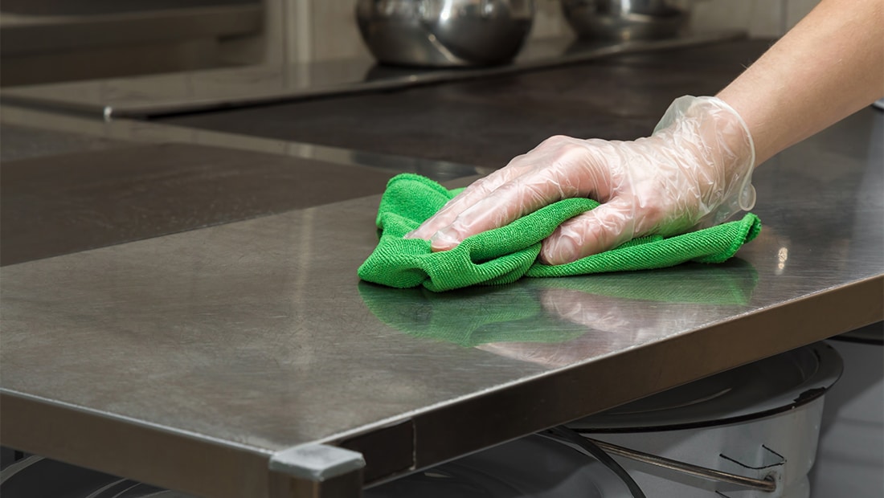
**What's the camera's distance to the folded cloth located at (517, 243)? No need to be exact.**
100 centimeters, roughly.

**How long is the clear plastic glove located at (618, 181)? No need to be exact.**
22 centimeters, roughly.

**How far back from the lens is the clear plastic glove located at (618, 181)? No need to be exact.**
Maybe 106 centimeters.

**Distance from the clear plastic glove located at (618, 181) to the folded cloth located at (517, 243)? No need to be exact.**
Around 10 centimeters, point to point.

